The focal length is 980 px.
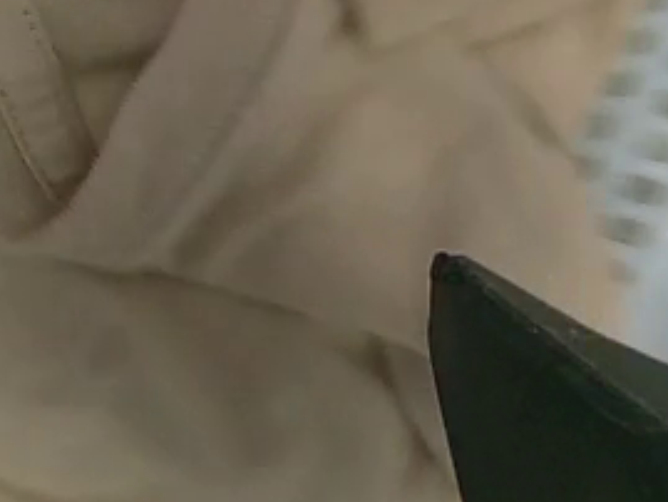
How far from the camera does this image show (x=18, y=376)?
162mm

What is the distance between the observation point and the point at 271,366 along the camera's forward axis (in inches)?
6.99

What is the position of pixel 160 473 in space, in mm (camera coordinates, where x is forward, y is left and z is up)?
(173, 31, -39)

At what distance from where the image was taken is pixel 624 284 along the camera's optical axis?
21.3 cm

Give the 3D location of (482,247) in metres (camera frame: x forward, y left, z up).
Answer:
(0.176, -0.025, 0.001)

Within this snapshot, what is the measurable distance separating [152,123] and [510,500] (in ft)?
0.246

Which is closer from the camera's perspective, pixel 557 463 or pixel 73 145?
pixel 557 463

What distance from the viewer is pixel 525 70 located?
0.186 meters

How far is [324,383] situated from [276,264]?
2.7cm

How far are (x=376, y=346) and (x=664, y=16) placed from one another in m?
0.091

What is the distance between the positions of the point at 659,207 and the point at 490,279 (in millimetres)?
91

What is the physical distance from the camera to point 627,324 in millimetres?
216

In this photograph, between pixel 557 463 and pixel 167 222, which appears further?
pixel 167 222

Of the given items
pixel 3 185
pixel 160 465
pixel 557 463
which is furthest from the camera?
pixel 160 465

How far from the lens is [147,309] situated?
0.168 metres

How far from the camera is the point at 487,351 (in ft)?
0.417

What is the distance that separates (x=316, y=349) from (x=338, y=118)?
4.3 cm

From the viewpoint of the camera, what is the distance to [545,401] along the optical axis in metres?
0.108

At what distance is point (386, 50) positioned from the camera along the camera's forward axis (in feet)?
0.552

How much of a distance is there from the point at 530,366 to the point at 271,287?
64 millimetres

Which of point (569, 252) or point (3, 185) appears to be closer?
point (3, 185)

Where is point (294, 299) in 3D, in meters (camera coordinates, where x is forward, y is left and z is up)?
(0.169, 0.007, -0.008)

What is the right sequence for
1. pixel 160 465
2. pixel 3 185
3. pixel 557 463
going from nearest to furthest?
pixel 557 463, pixel 3 185, pixel 160 465
